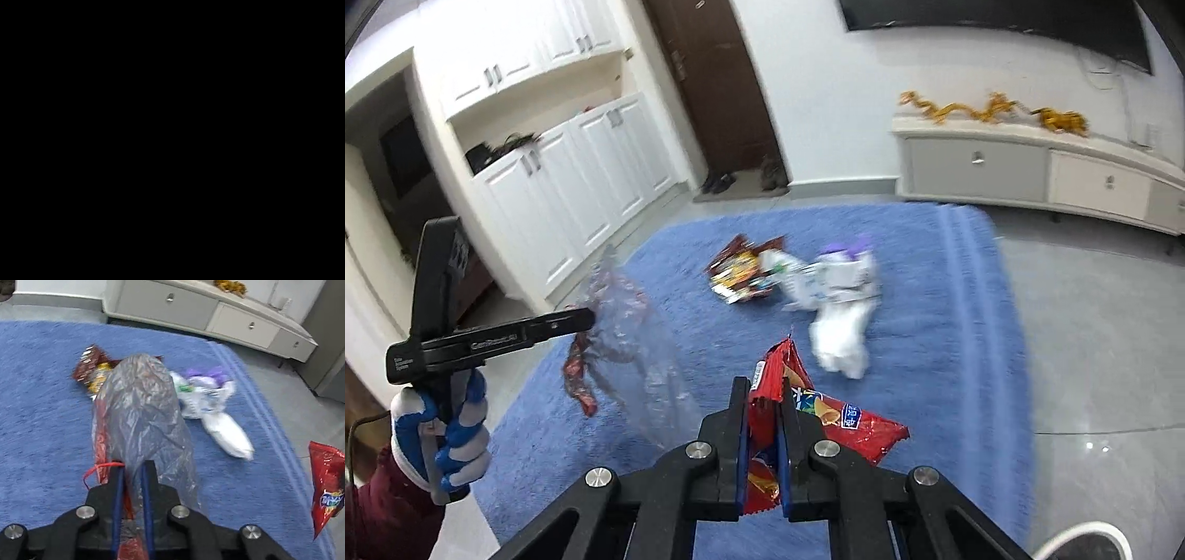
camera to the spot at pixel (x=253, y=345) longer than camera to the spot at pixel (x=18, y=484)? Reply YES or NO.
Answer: YES.
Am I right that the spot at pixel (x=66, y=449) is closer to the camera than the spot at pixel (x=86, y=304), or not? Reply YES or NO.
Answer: YES.
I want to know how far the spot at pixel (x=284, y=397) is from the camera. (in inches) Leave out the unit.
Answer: 63.1
